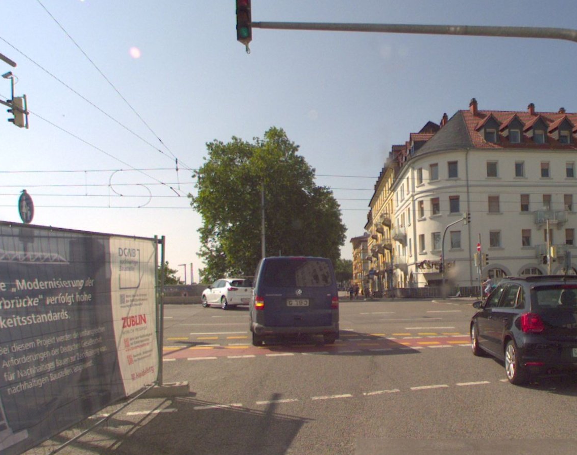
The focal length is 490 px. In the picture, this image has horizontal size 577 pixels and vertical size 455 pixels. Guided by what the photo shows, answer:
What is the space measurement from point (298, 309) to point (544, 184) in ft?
146

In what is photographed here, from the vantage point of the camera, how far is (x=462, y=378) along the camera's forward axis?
6650mm

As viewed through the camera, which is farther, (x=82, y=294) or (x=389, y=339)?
(x=389, y=339)

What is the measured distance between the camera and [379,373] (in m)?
7.08

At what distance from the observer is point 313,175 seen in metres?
46.9

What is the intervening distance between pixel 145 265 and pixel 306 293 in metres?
4.37

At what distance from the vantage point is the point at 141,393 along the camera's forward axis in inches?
245

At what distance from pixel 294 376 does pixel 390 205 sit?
218 ft

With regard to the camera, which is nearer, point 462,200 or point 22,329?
point 22,329

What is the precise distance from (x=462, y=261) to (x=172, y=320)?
34.9 metres

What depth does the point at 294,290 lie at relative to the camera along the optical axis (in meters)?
9.96

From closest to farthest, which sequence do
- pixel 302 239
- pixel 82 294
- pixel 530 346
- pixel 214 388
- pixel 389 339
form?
pixel 82 294, pixel 530 346, pixel 214 388, pixel 389 339, pixel 302 239

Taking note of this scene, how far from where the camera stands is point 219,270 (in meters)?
48.1

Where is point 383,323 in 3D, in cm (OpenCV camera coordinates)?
(308, 307, 1545)

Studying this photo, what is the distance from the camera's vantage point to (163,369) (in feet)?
21.2

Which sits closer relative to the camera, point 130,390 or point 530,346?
point 130,390

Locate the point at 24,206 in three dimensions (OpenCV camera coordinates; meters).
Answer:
(-4.93, -0.35, 10.14)

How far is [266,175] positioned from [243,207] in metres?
3.51

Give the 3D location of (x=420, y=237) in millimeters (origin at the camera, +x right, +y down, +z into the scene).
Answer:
(13651, 1005, 49456)

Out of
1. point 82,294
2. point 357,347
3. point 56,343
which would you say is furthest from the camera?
point 357,347

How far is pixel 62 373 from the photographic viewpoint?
4.31 m

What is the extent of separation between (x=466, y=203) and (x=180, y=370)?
43004 mm

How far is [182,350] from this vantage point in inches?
399
